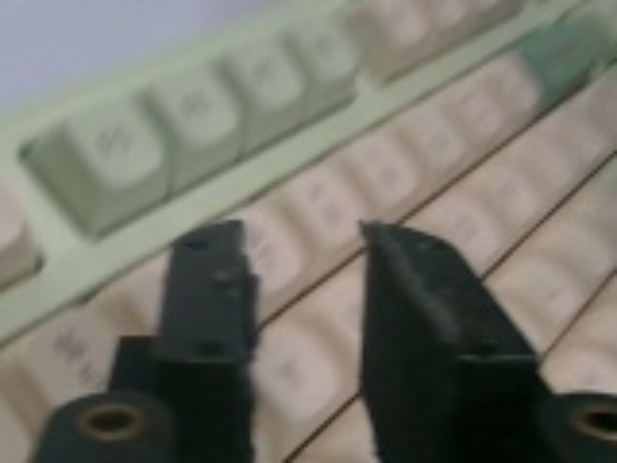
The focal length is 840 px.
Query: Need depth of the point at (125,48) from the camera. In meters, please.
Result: Around 0.208 meters.
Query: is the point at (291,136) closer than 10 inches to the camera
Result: yes
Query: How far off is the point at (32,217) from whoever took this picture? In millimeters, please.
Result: The depth is 127 millimeters.
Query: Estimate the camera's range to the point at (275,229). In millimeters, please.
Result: I'd say 141 millimeters.
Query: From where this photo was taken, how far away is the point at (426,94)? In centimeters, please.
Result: 19.6 centimeters or so.
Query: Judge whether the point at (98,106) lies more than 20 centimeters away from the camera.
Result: no
